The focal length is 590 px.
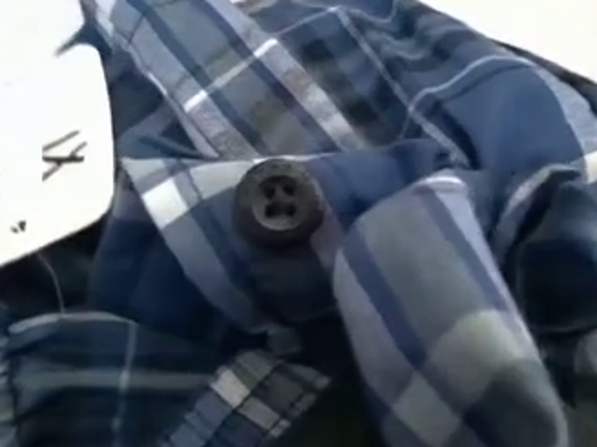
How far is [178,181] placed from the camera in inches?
4.13

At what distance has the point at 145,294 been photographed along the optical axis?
11.0 cm

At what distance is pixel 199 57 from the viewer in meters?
0.12

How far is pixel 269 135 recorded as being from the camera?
11.5cm

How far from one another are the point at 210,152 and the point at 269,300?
31 mm

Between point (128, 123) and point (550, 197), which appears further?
point (128, 123)

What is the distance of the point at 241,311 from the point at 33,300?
4.1 cm

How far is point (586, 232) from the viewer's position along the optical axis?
0.10 m

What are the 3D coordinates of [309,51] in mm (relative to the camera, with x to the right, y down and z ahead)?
(3, -36, 128)

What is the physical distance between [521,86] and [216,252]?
0.211ft

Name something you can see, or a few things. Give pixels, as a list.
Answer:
- paper tag [13,177]

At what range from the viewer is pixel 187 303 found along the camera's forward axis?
0.357 feet

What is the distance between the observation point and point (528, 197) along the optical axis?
0.10 meters

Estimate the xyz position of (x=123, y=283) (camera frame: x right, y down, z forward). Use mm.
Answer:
(-31, 11, 110)

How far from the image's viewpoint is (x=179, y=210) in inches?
4.06

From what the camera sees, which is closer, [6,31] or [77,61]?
[77,61]

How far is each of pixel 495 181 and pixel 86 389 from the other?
0.08 m
